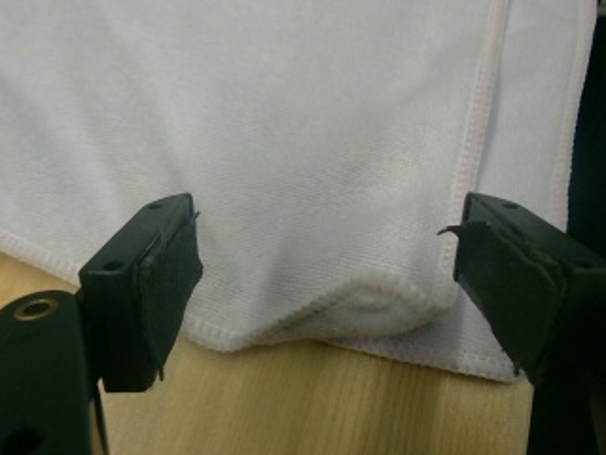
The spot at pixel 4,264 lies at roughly 6 in from the camera.
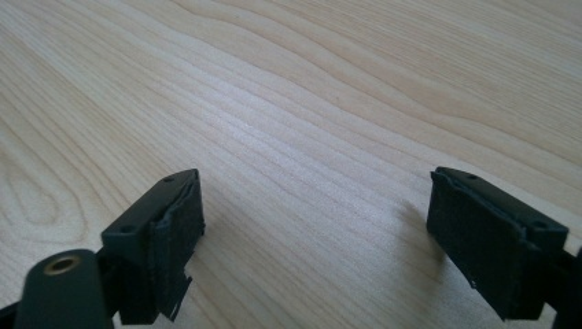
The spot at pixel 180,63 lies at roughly 6 in from the camera.
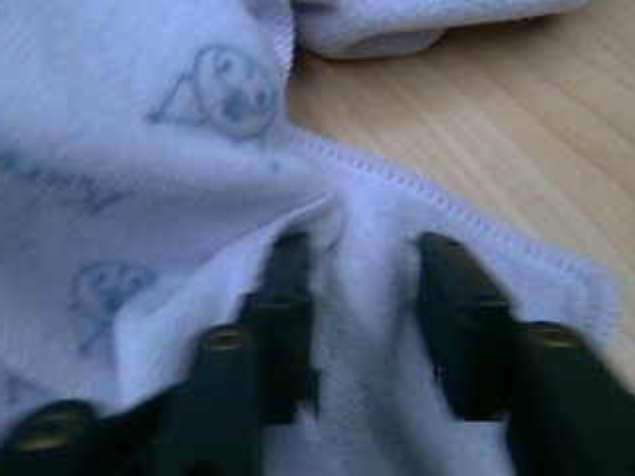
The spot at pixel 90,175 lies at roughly 3 in from the camera.
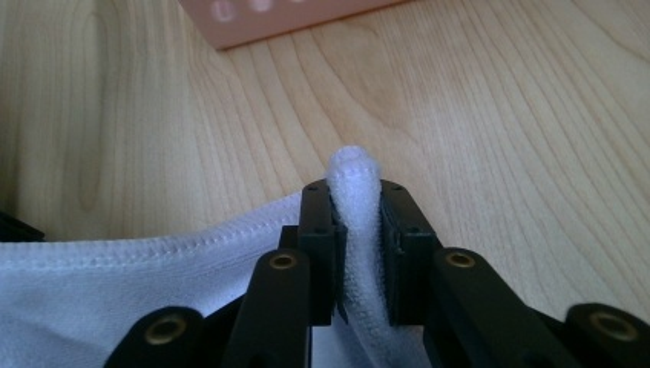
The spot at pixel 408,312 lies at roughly 3 in from the camera.
